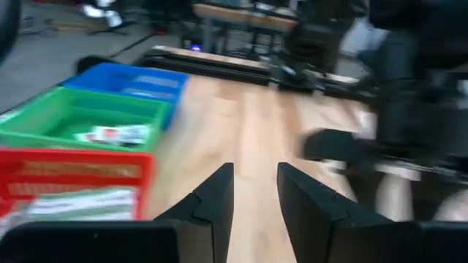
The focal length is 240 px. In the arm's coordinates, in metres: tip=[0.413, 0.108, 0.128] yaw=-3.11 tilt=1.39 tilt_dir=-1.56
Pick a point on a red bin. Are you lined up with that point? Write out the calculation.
Red bin: pixel (73, 201)
Where the gripper would land if lowered straight down: below the image
Error right in the image ~ -0.142 m
Error up in the image ~ 0.059 m
Image right, in the arm's axes = (cos(yaw), sin(yaw)) = (cos(-3.11), sin(-3.11)) = (-1.000, -0.032)
Image up, in the arm's axes = (-sin(yaw), cos(yaw)) = (0.032, -1.000)
Move = error right * image right + error up * image up = -0.142 * (-1.000, -0.032) + 0.059 * (0.032, -1.000) = (0.144, -0.054) m
Target = tip + move = (0.413, 0.108) + (0.144, -0.054) = (0.557, 0.054) m
Distance to move = sqrt(0.144**2 + (-0.054)**2) = 0.154 m
Lined up (within 0.02 m)? 0.154 >= 0.02, so no
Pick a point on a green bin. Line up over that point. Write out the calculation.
Green bin: pixel (110, 134)
Where the gripper would land if lowered straight down: below the image
Error right in the image ~ -0.162 m
Error up in the image ~ 0.169 m
Image right, in the arm's axes = (cos(yaw), sin(yaw)) = (cos(-3.11), sin(-3.11)) = (-1.000, -0.032)
Image up, in the arm's axes = (-sin(yaw), cos(yaw)) = (0.032, -1.000)
Move = error right * image right + error up * image up = -0.162 * (-1.000, -0.032) + 0.169 * (0.032, -1.000) = (0.167, -0.164) m
Target = tip + move = (0.413, 0.108) + (0.167, -0.164) = (0.580, -0.056) m
Distance to move = sqrt(0.167**2 + (-0.164)**2) = 0.234 m
Lined up to begin with (within 0.02 m)? 0.234 >= 0.02, so no
